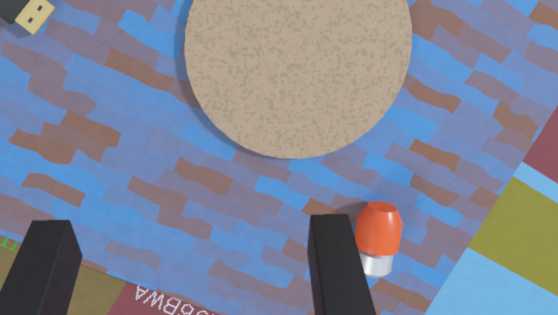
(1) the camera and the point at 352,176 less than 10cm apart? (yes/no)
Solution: No
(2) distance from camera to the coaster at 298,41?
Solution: 22.7cm
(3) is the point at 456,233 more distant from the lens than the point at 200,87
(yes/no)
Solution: Yes
